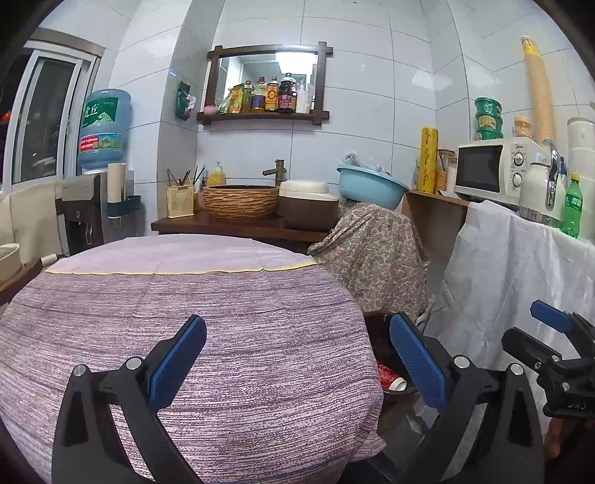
Q: distance between point (212,415) and point (446,146) in cm? Answer: Around 148.4 centimeters.
distance camera point (255,227)
[cm] Answer: Around 87.7 centimeters.
At what distance from the camera does point (173,103) appear in cm? Answer: Around 85.1 centimeters.
